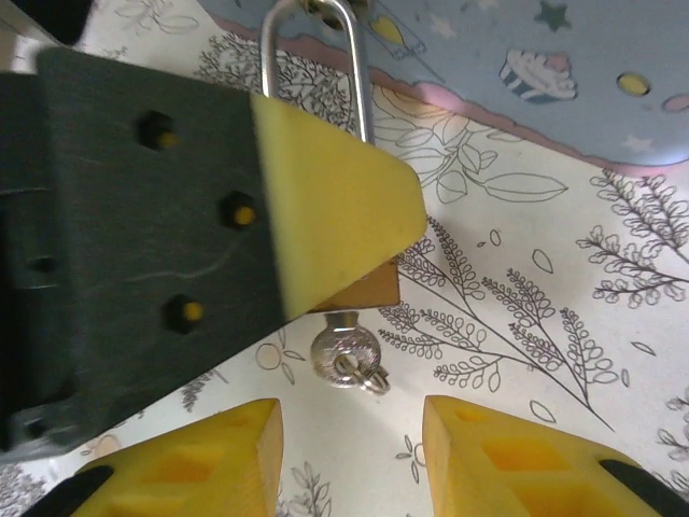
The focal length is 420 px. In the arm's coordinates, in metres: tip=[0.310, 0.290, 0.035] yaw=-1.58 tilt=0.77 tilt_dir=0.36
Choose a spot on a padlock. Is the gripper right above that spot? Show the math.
Padlock: pixel (377, 290)
Where the gripper would land: (378, 410)
Gap right in the image ≈ 0.009 m
Gap up in the image ≈ 0.026 m
Image right, in the arm's axes = (cos(yaw), sin(yaw)) = (cos(-1.58), sin(-1.58)) = (-0.009, -1.000)
Image up, in the arm's axes = (-sin(yaw), cos(yaw)) = (1.000, -0.009)
Move = gap right × image right + gap up × image up = 0.009 × (-0.009, -1.000) + 0.026 × (1.000, -0.009) = (0.026, -0.009) m
New position = tip + move = (0.310, 0.290) + (0.026, -0.009) = (0.336, 0.281) m
Length of the move = √(0.026² + (-0.009)²) = 0.028 m
Lined up (within 0.02 m)? 0.028 ≥ 0.02, so no
